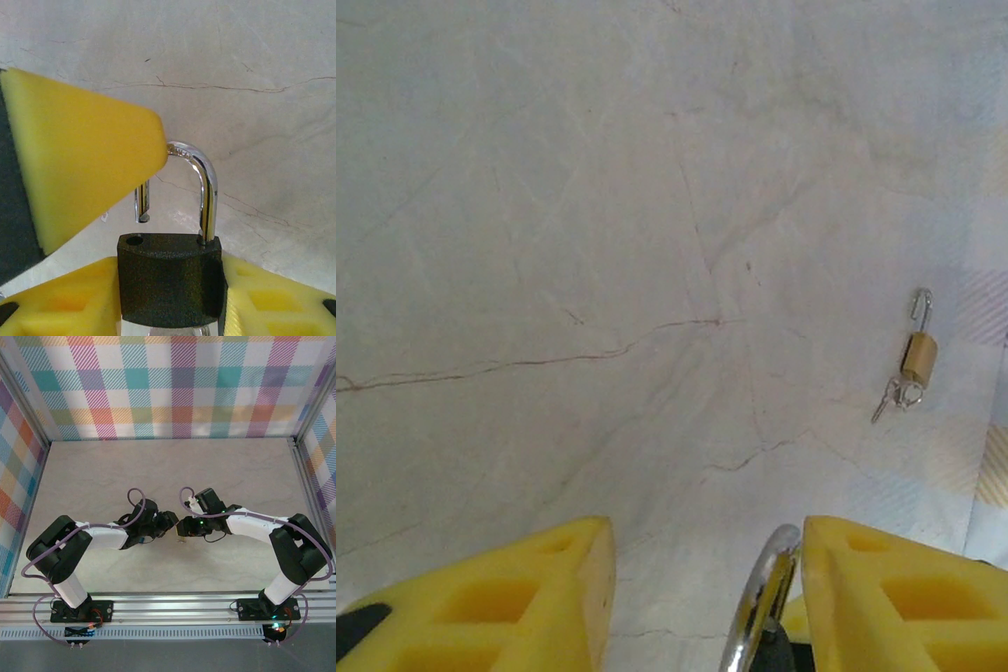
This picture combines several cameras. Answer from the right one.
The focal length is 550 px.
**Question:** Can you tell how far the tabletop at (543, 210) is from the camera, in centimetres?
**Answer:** ~11.2 centimetres

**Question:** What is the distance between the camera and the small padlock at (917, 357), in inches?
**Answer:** ~11.5 inches

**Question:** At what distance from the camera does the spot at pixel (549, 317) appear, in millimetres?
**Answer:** ~117 millimetres

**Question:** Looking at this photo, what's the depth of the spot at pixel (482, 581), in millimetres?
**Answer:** ~72 millimetres

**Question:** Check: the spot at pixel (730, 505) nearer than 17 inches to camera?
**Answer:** yep

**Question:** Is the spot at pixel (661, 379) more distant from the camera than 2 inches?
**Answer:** yep

